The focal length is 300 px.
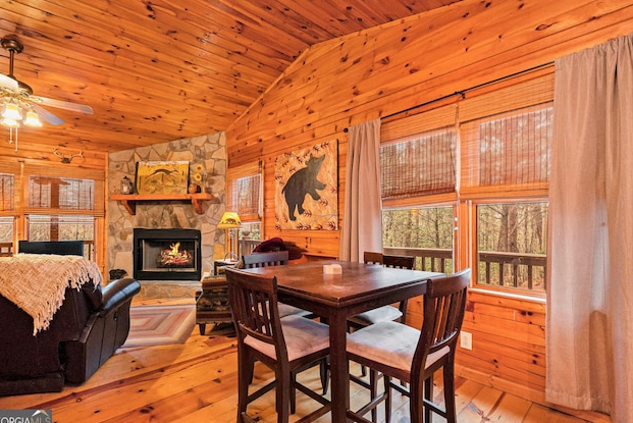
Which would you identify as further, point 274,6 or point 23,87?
point 274,6

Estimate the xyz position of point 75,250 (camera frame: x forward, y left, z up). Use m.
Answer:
(4.19, 3.37, -0.54)

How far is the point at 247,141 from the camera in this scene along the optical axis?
4910 mm

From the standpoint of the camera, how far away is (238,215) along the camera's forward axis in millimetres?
4669

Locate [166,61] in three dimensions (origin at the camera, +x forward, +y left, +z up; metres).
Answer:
(3.59, 1.79, 1.79)

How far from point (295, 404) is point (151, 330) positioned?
225 centimetres

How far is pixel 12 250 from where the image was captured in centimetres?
458

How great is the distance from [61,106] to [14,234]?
3.33m

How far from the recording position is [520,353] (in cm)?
212

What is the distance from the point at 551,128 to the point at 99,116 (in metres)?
5.27

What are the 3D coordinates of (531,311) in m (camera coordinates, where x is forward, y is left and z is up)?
(2.09, -1.47, -0.68)

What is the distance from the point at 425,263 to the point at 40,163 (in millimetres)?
6046

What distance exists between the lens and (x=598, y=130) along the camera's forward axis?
184 cm

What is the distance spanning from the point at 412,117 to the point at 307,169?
147 centimetres

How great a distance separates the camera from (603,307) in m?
1.80

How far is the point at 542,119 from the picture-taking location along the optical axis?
209 centimetres

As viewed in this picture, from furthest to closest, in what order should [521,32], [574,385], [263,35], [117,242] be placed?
[117,242]
[263,35]
[521,32]
[574,385]

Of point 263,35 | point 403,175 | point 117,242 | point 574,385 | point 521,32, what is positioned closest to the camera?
point 574,385

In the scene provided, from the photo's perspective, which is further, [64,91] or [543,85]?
[64,91]

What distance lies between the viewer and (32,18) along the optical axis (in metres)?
2.72

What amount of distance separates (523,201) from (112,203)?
5993 mm

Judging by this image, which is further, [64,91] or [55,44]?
[64,91]

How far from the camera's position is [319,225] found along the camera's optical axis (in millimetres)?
3683
